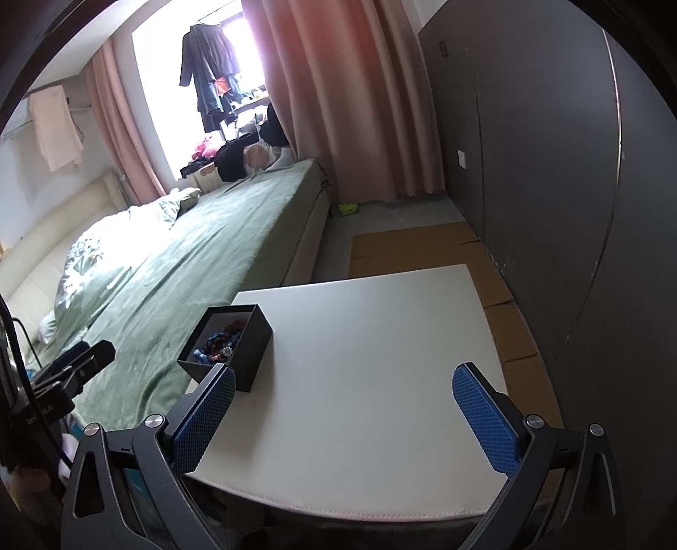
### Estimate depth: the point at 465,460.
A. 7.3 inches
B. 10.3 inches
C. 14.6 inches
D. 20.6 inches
A. 7.3 inches

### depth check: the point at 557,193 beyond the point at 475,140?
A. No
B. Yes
A. No

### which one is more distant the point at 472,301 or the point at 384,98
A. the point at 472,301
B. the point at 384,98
B. the point at 384,98

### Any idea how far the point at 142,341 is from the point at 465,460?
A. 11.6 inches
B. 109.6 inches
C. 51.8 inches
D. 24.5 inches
D. 24.5 inches

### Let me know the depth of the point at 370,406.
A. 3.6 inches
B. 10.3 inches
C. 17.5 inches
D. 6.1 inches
B. 10.3 inches

